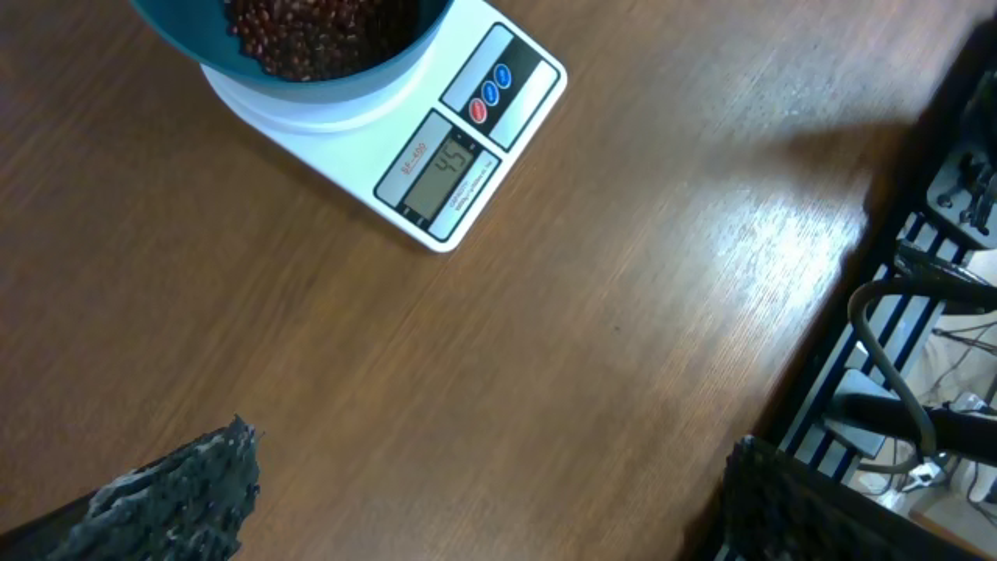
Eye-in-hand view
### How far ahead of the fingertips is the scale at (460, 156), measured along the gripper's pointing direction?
0.257 m along the approach axis.

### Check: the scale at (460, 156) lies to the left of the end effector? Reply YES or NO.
YES

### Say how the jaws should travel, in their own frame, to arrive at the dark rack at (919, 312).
Shift 0.308 m right, 0.109 m down and 0.249 m forward.

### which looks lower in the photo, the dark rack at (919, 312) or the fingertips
The fingertips are lower in the photo.

